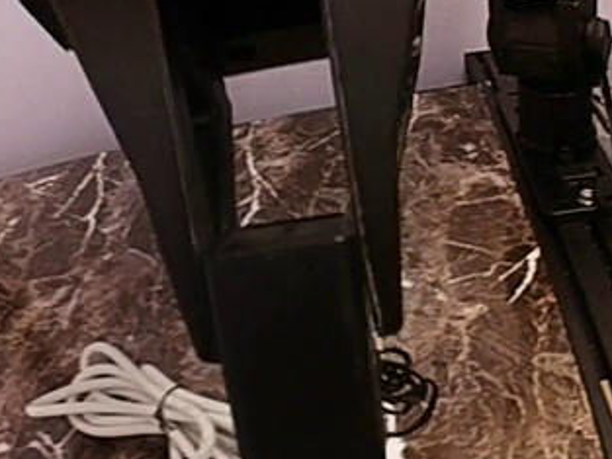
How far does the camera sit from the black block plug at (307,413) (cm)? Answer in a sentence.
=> From the lens, the black block plug at (307,413) is about 11.0 centimeters away.
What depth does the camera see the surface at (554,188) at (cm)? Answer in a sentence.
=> The surface at (554,188) has a depth from the camera of 48.1 centimeters.
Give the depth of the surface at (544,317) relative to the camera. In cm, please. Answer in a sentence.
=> Measured from the camera, the surface at (544,317) is 39.7 centimeters away.
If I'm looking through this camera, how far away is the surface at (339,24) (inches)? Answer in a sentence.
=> The camera is separated from the surface at (339,24) by 4.1 inches.
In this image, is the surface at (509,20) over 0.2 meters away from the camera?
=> Yes
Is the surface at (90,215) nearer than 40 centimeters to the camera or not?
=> No
